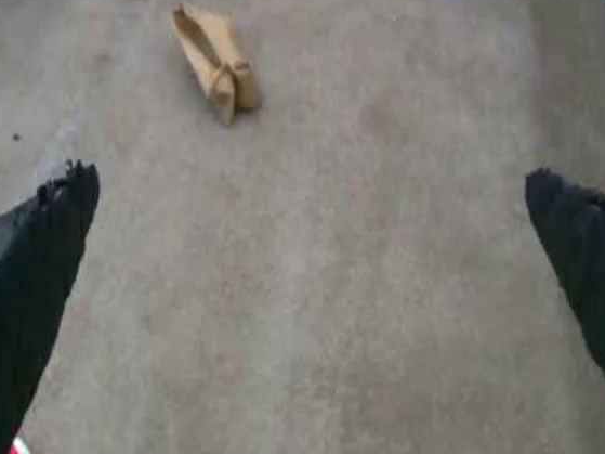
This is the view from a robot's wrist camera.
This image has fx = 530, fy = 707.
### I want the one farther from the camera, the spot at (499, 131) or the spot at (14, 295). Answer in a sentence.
Of the spot at (499, 131) and the spot at (14, 295), the camera is farther from the spot at (499, 131).

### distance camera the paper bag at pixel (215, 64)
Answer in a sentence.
As far as I can tell, the paper bag at pixel (215, 64) is 72.1 cm from the camera.

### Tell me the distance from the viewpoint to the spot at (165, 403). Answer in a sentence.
The spot at (165, 403) has a depth from the camera of 50.7 cm.

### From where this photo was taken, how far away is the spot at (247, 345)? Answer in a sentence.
Looking through the camera, the spot at (247, 345) is about 54.0 cm away.

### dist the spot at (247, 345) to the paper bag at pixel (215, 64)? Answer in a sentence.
From the spot at (247, 345) to the paper bag at pixel (215, 64) it is 32.3 cm.

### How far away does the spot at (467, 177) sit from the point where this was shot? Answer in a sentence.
The picture puts the spot at (467, 177) at a depth of 66.0 cm.

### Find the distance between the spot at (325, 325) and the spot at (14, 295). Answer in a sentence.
The vector from the spot at (325, 325) to the spot at (14, 295) has a length of 48.0 cm.

